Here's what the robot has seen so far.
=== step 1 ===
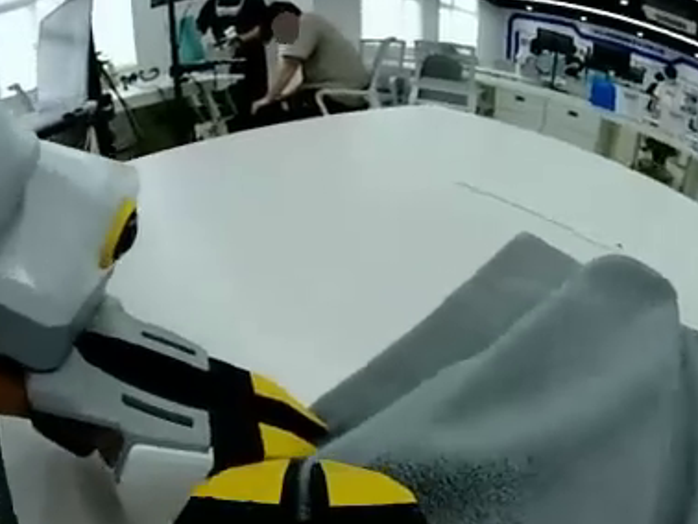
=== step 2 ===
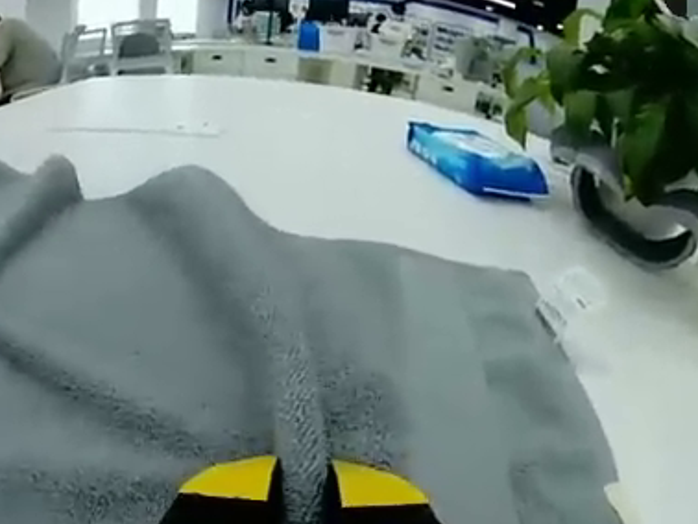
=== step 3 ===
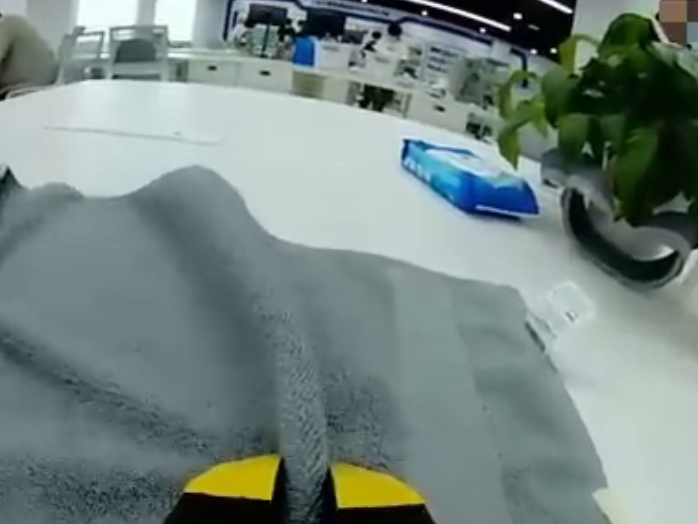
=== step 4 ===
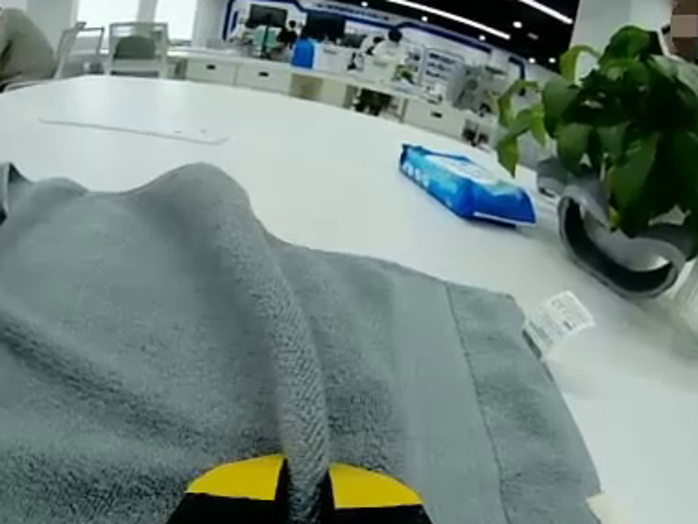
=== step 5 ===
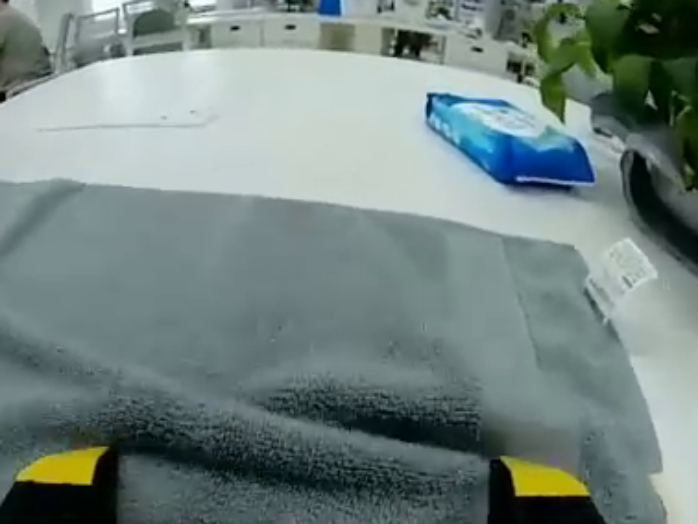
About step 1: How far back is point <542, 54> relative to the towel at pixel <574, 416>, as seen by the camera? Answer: Point <542, 54> is farther from the camera than the towel at pixel <574, 416> by 402.1 centimeters.
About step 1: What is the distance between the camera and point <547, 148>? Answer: The estimated depth of point <547, 148> from the camera is 80.6 centimeters.
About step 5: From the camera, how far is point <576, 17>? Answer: The depth at point <576, 17> is 29.4 centimeters.
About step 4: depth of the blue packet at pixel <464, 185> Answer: The blue packet at pixel <464, 185> is at a depth of 39.2 centimeters.
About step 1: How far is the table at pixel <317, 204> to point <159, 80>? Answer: Between the table at pixel <317, 204> and point <159, 80>, the distance is 217.3 centimeters.
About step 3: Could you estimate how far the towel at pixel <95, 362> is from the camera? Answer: Seen from the camera, the towel at pixel <95, 362> lies at a depth of 11.8 centimeters.
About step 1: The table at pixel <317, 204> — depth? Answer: Seen from the camera, the table at pixel <317, 204> lies at a depth of 43.9 centimeters.
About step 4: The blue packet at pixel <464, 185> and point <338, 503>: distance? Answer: Straight-line distance, the blue packet at pixel <464, 185> to point <338, 503>: 36.2 centimeters.
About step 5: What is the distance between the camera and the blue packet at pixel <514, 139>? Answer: As far as I can tell, the blue packet at pixel <514, 139> is 29.1 centimeters from the camera.
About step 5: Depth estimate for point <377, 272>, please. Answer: Seen from the camera, point <377, 272> lies at a depth of 19.0 centimeters.
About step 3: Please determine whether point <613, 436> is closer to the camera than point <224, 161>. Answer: yes
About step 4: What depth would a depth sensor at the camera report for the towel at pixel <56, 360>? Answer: Looking through the camera, the towel at pixel <56, 360> is about 11.0 centimeters away.
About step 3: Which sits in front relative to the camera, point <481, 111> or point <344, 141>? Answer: Checking point <481, 111> against point <344, 141>, the one with less depth is point <344, 141>.
